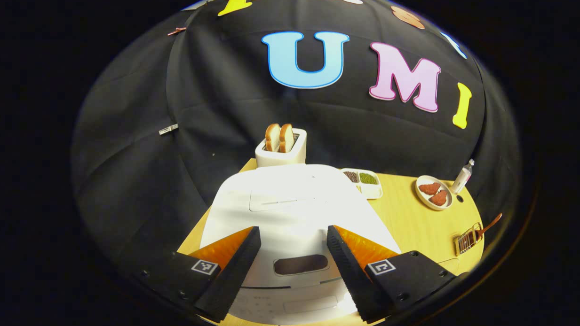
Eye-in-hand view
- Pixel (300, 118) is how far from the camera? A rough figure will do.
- 57 centimetres
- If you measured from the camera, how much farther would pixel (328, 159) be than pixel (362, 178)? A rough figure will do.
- 12 centimetres
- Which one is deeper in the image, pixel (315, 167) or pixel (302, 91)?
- pixel (302, 91)
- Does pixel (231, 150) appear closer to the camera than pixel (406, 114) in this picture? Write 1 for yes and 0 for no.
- 0
